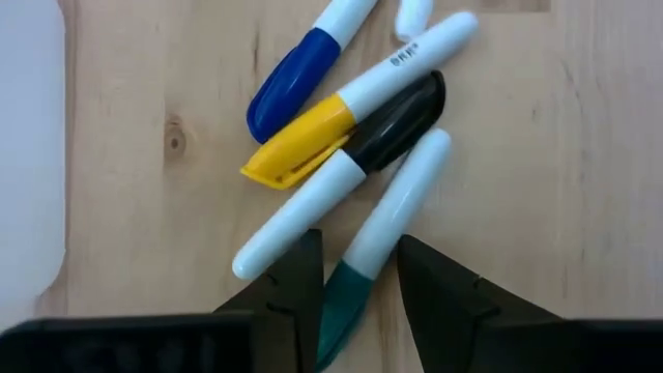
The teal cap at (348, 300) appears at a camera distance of 4in.
